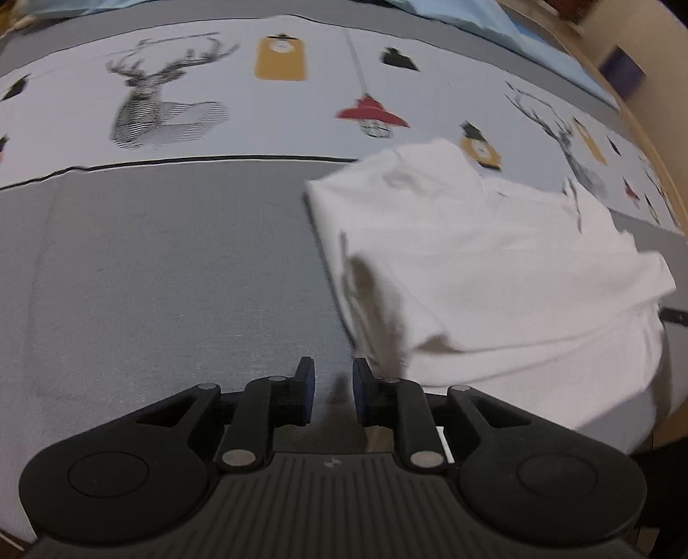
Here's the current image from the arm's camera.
what depth is the bed cover @ (171, 280) at
In centimetres, please. Roughly is fine. Number only.
20

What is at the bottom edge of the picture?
It is a black two-fingered gripper.

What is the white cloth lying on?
The white cloth is lying on a grey sheet with a printed band.

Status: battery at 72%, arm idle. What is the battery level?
The battery is at 72%.

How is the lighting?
Dim and fairly soft

